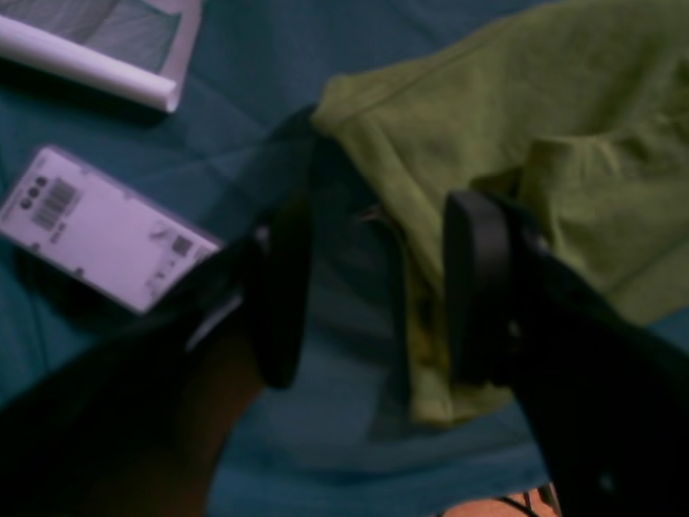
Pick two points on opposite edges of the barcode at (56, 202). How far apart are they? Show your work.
True size ~ 2.4 cm
Edge pixels: (42, 227), (67, 183)
Apparent size = sqrt((67 - 42)**2 + (227 - 183)**2) = 51 px
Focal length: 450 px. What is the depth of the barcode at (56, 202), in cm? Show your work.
Distance from the camera = focal length * true size / apparent size = 450 * 2.4 / 51 = 21.2 cm
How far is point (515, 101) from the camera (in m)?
0.201
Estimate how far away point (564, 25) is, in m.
0.204
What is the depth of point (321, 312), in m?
0.226
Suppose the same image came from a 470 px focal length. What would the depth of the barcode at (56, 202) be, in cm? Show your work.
Distance from the camera = focal length * true size / apparent size = 470 * 2.4 / 51 = 22.1 cm
